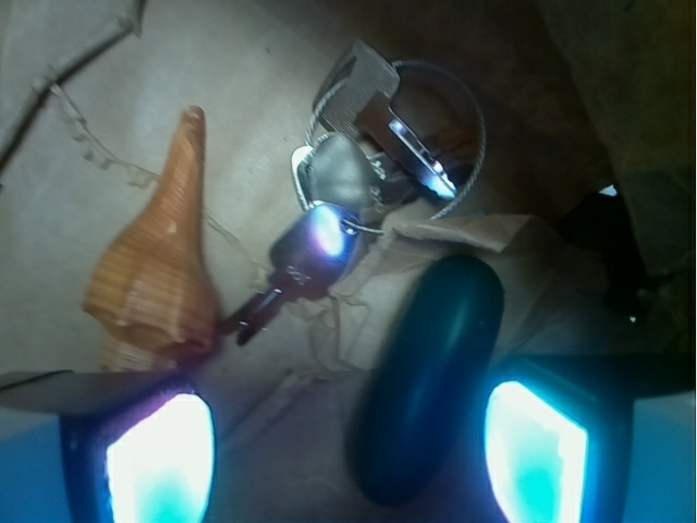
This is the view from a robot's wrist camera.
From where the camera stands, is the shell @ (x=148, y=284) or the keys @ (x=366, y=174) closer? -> It's the shell.
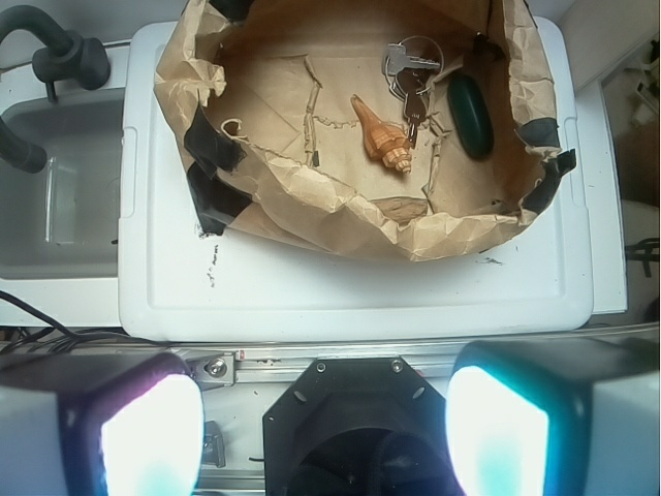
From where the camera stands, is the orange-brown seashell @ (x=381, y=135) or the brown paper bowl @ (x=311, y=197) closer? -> It's the brown paper bowl.
